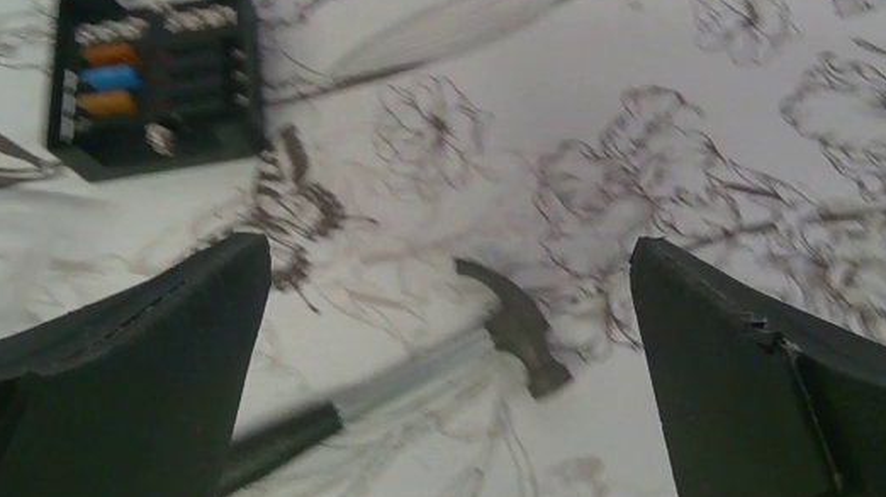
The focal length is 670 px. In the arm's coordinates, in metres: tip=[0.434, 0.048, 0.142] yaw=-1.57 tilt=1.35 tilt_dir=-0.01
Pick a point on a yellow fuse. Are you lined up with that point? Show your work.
Yellow fuse: at (117, 102)
Where the gripper would land if it went straight down: (437, 366)
Error right in the image ≈ -0.137 m
Error up in the image ≈ 0.103 m
Image right, in the arm's axes = (cos(yaw), sin(yaw)) = (cos(-1.57), sin(-1.57)) = (0.001, -1.000)
Image up, in the arm's axes = (-sin(yaw), cos(yaw)) = (1.000, 0.001)
Move = error right × image right + error up × image up = -0.137 × (0.001, -1.000) + 0.103 × (1.000, 0.001) = (0.103, 0.137) m
New position = tip + move = (0.434, 0.048) + (0.103, 0.137) = (0.537, 0.185) m
Distance to move = √(0.103² + 0.137²) = 0.171 m
Lined up (within 0.02 m)? 0.171 ≥ 0.02, so no
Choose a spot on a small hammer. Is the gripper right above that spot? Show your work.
Small hammer: at (516, 328)
Where the gripper would land if it went straight down: (437, 366)
Error right in the image ≈ 0.031 m
Error up in the image ≈ 0.013 m
Image right, in the arm's axes = (cos(yaw), sin(yaw)) = (cos(-1.57), sin(-1.57)) = (0.001, -1.000)
Image up, in the arm's axes = (-sin(yaw), cos(yaw)) = (1.000, 0.001)
Move = error right × image right + error up × image up = 0.031 × (0.001, -1.000) + 0.013 × (1.000, 0.001) = (0.013, -0.031) m
New position = tip + move = (0.434, 0.048) + (0.013, -0.031) = (0.447, 0.017) m
Distance to move = √(0.013² + (-0.031)²) = 0.034 m
Lined up (within 0.02 m)? 0.034 ≥ 0.02, so no
